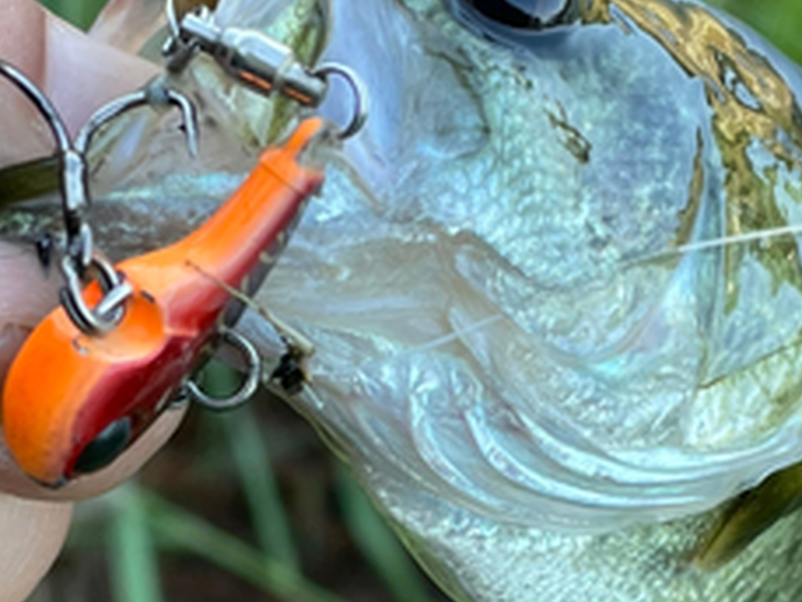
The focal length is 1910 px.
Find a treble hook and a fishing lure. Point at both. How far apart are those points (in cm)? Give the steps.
Treble hook: pixel (82, 183), depth ≈ 14.4 cm
Fishing lure: pixel (166, 288), depth ≈ 14.0 cm
Gap in the image plane ≈ 1.1 cm
Depth gap = 14.4 − 14.0 = 0.4 cm
Straight-line distance = √(gap in the image plane² + depth gap²) = √(1.1² + 0.4²) = 1.2 cm
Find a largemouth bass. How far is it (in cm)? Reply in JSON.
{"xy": [586, 358], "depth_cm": 16.4}
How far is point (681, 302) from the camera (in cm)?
16.7
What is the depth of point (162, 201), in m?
0.150
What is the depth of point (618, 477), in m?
0.168
